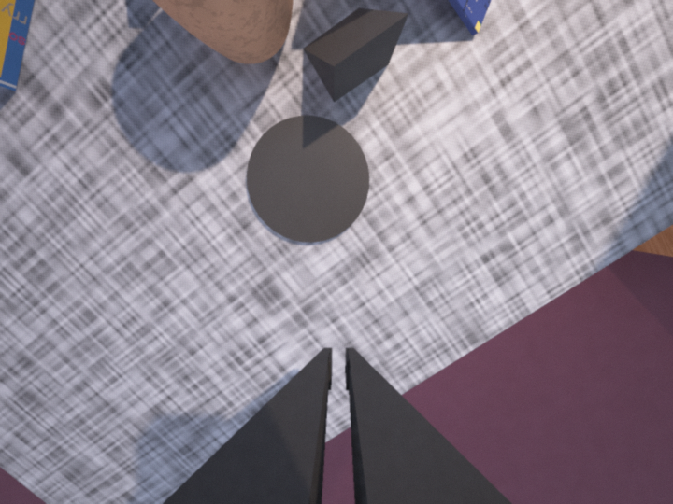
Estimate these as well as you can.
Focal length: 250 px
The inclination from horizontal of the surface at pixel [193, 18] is 86 degrees.
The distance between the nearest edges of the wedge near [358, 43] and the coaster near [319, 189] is 1.3 centimetres.
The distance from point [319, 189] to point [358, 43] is 9.0 centimetres.
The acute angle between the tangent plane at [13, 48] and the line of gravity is 0 degrees.
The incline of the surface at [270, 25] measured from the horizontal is 81 degrees.
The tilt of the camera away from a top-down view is 11 degrees.
